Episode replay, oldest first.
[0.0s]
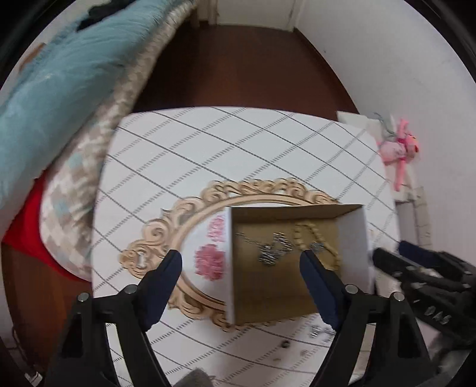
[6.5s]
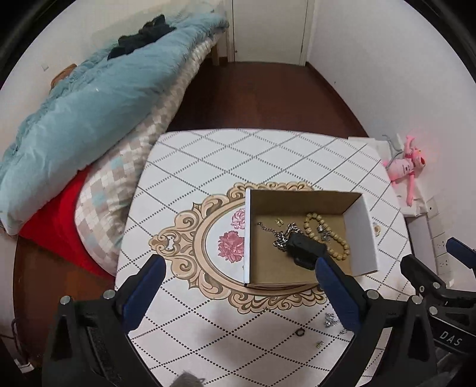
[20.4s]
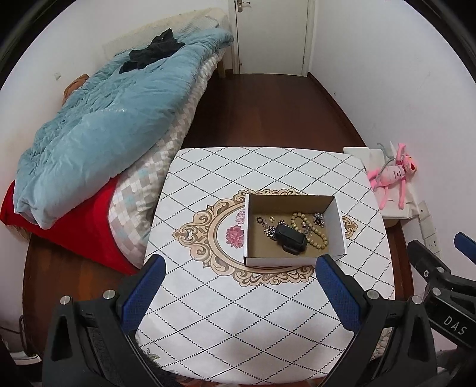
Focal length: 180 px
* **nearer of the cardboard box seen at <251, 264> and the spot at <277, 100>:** the cardboard box seen at <251, 264>
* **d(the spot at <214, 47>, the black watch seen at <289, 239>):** 147.4 cm
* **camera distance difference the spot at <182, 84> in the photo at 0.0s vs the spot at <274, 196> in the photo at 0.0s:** 62.0 cm
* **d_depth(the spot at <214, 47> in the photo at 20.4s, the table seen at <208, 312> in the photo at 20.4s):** 74.1 cm
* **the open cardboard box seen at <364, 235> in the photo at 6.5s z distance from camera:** 21.4 cm
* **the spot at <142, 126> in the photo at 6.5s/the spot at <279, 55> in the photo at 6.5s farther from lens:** the spot at <279, 55> in the photo at 6.5s
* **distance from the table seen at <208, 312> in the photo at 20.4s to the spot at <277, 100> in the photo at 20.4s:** 165.5 cm
